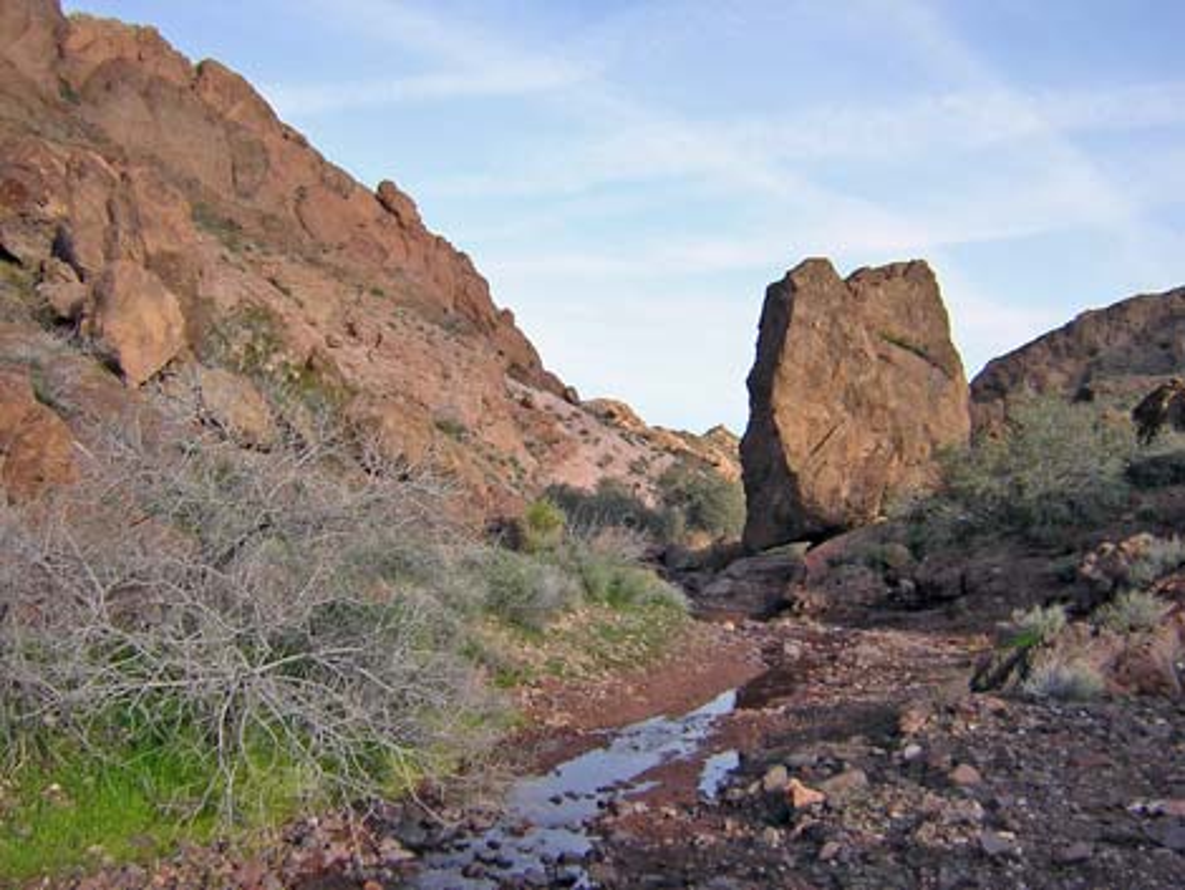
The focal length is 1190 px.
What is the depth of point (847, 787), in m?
8.266
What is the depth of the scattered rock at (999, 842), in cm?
681.2
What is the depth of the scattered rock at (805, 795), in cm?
804.3
